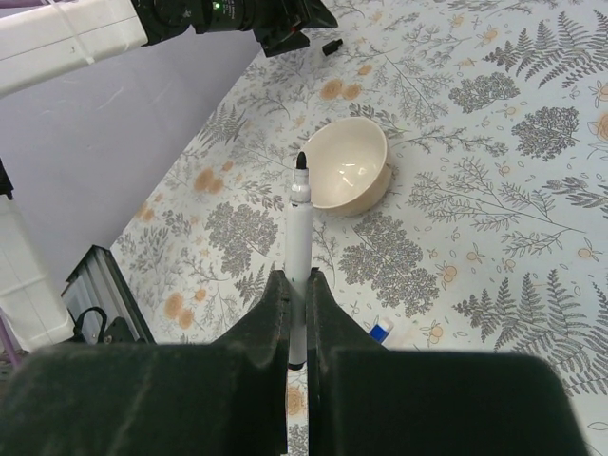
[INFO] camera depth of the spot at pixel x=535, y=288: 31.8 centimetres
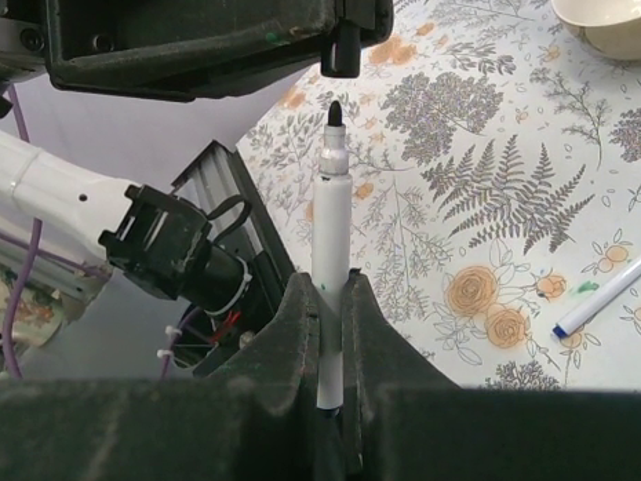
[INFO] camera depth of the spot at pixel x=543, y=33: 46.9 centimetres
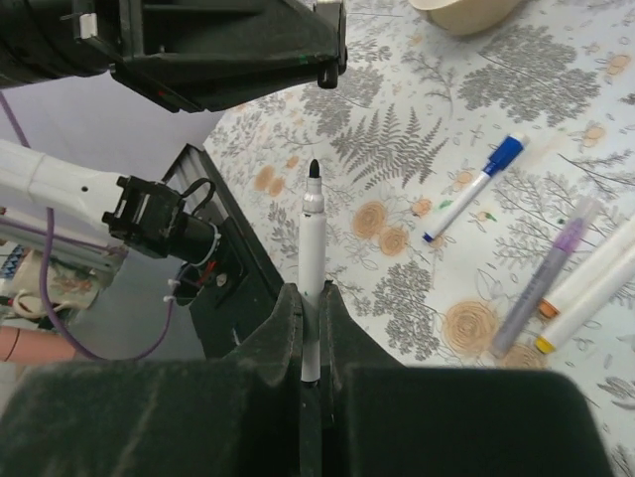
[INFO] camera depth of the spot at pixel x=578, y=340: 23.4 centimetres
